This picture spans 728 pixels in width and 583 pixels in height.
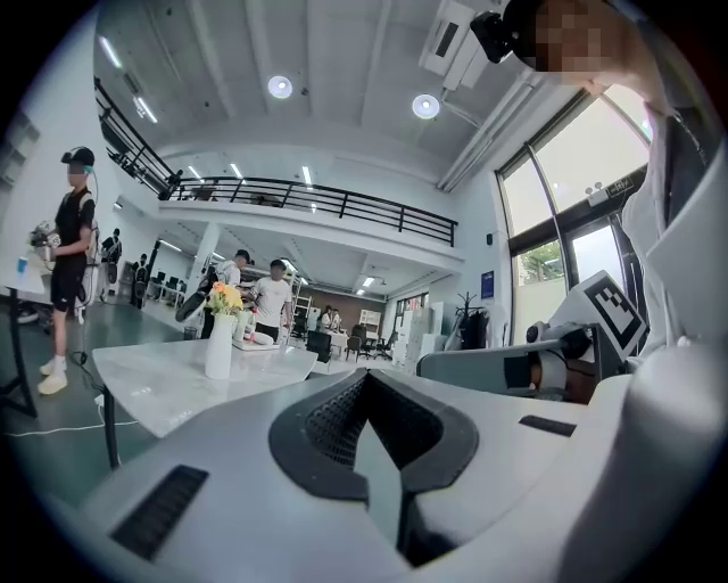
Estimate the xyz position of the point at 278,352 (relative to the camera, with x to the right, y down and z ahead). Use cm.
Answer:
(-59.1, 45.2, 105.7)

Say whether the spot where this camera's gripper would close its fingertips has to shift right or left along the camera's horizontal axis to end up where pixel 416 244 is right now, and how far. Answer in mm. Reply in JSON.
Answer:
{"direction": "right", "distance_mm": 1036}

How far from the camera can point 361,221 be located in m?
3.580

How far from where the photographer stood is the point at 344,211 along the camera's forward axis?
3590 millimetres

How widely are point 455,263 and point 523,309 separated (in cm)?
166.2

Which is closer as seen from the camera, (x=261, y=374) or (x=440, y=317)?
(x=261, y=374)

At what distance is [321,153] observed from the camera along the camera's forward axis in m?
3.768

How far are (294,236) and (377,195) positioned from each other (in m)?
2.274

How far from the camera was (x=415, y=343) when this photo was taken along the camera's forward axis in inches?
155.69

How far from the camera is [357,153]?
383.8 cm

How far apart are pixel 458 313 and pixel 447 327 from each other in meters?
0.493

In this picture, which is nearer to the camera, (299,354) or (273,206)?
(299,354)

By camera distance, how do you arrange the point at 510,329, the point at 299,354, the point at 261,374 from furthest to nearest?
1. the point at 510,329
2. the point at 299,354
3. the point at 261,374

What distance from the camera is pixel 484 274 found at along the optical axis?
272.9cm

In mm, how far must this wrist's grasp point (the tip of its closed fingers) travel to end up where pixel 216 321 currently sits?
664

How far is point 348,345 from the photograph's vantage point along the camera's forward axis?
5.326 metres

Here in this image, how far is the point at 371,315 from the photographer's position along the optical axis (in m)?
6.730

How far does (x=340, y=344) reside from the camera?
17.366 ft

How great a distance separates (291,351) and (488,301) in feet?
9.719

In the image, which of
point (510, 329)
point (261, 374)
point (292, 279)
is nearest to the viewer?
point (261, 374)

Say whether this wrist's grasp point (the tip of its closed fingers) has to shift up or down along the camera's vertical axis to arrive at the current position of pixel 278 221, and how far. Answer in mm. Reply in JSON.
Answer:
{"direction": "up", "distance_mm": 1340}

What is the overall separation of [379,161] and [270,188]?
2.799 meters

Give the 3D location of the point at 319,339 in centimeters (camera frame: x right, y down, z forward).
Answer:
(-91.7, 107.8, 330.0)

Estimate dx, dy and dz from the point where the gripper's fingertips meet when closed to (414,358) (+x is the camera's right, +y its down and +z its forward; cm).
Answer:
(117.5, 165.2, 369.8)

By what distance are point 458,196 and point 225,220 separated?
5560 millimetres

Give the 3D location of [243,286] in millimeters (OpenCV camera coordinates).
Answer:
(-2339, 2, 2929)
